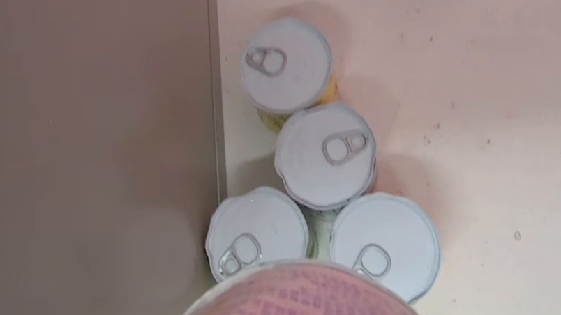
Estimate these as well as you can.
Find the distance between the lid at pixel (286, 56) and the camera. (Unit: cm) 36.8 centimetres from the camera.
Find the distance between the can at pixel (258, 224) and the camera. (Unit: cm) 33.7 centimetres from the camera.
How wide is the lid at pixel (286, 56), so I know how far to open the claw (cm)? 7.2 centimetres, roughly.
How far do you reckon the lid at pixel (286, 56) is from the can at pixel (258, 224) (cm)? Best guess: 12.5 centimetres.
